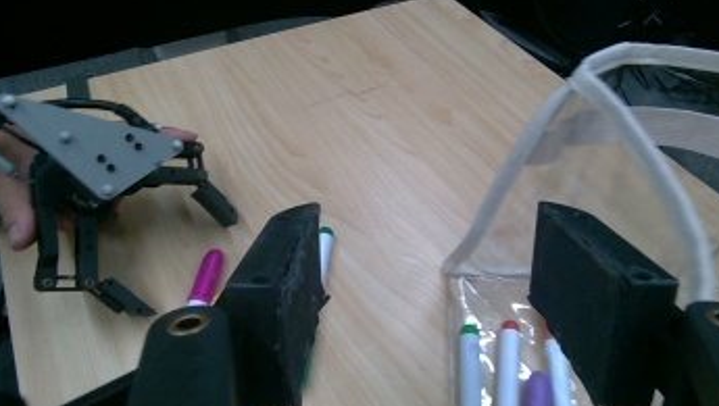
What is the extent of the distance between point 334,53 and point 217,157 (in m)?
0.214

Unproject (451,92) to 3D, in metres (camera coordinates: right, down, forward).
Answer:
(0.108, -0.129, 0.525)

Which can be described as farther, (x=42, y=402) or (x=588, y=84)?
(x=42, y=402)

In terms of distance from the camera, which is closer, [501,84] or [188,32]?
[501,84]

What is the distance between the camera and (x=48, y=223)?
0.300 m

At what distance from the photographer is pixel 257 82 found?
0.524 meters

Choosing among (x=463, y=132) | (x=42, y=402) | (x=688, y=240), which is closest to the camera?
(x=688, y=240)

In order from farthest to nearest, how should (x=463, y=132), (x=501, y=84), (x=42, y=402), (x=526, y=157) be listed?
1. (x=501, y=84)
2. (x=463, y=132)
3. (x=42, y=402)
4. (x=526, y=157)

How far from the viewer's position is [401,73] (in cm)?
54.5

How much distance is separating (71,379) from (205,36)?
0.932m

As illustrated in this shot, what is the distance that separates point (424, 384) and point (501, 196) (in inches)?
5.74

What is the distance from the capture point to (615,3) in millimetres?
1466

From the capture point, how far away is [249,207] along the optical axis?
1.341 ft

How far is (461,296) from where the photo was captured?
355mm

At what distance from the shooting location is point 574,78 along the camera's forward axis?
0.207m

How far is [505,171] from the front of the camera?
248mm

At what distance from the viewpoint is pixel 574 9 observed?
4.985 ft

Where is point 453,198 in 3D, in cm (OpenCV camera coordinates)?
(8.8, -0.4, 42.1)

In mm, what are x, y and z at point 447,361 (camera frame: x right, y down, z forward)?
(63, 114, 323)

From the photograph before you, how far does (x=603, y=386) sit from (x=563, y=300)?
0.017m

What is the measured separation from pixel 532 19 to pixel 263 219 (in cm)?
154.0

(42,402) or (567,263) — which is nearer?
(567,263)
